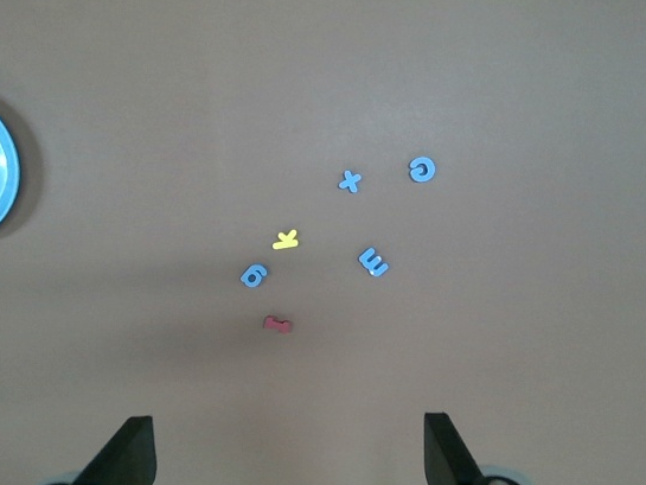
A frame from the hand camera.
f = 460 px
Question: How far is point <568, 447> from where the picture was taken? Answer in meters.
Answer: 0.649 m, roughly.

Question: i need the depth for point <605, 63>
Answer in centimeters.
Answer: 57.9 cm or so.

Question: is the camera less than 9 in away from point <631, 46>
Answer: No

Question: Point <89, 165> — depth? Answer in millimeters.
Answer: The depth is 593 mm.

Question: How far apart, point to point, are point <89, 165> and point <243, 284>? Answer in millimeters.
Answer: Somewhere around 252 mm.

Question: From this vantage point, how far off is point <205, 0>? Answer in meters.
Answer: Point <205, 0> sits about 0.568 m away.

